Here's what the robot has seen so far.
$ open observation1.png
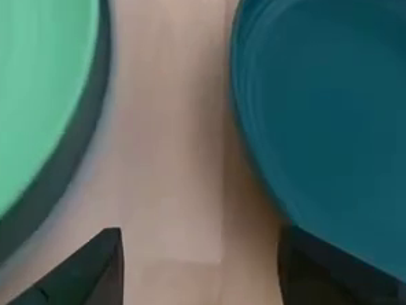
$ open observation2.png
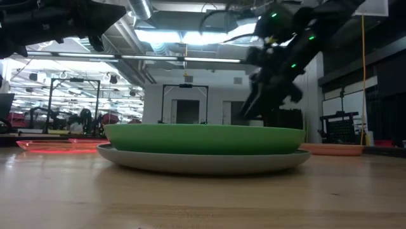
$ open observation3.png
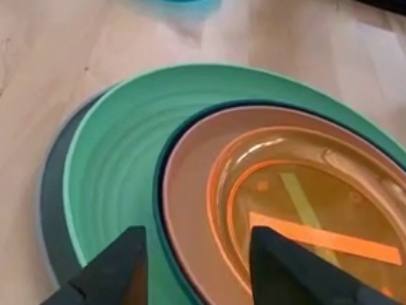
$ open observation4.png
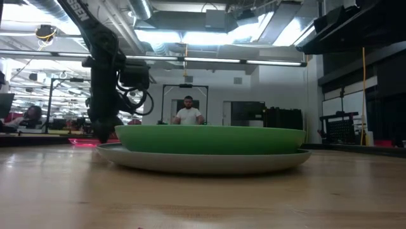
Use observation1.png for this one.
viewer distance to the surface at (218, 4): 0.239 meters.
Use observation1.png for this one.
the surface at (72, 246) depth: 0.168 meters.
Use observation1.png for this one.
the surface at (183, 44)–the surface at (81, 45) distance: 0.071 meters.
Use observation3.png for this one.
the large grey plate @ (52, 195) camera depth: 0.246 meters.
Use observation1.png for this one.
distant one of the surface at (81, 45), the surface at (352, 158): The surface at (352, 158).
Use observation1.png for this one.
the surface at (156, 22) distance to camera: 0.219 meters.
